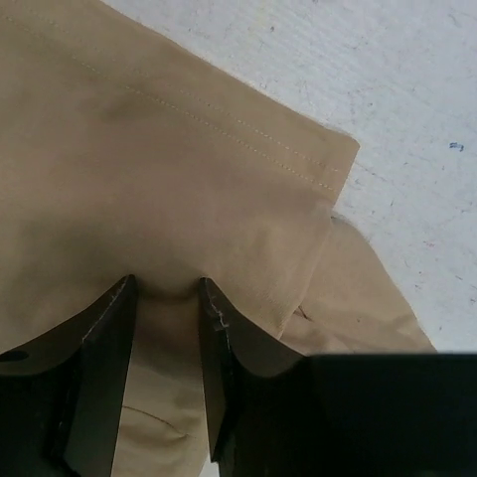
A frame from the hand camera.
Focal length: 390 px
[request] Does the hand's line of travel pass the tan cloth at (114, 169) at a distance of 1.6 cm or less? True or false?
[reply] false
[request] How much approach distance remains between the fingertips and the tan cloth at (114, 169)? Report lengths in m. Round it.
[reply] 0.04 m.
